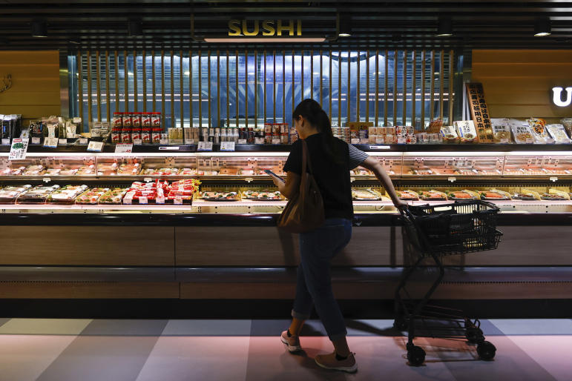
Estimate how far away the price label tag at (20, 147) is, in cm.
416.0
